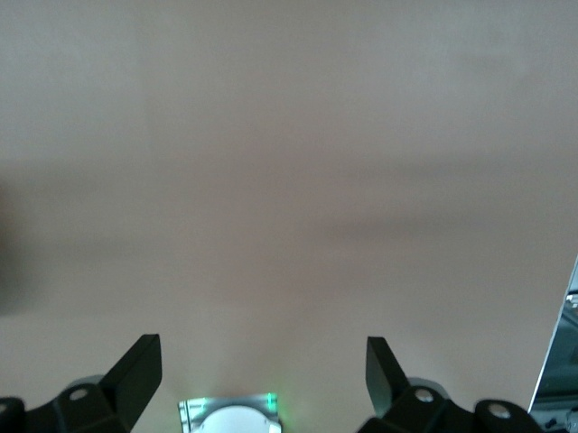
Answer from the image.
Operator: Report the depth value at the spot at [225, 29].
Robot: The camera is separated from the spot at [225, 29] by 473 millimeters.
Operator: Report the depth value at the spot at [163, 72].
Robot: The camera is separated from the spot at [163, 72] by 484 millimeters.
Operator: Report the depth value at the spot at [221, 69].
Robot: The camera is separated from the spot at [221, 69] by 490 millimeters.
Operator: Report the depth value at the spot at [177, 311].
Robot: The camera is separated from the spot at [177, 311] by 615 millimeters.
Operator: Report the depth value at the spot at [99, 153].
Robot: The camera is separated from the spot at [99, 153] by 512 millimeters.
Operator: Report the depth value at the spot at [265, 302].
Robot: The camera is separated from the spot at [265, 302] by 626 millimeters.
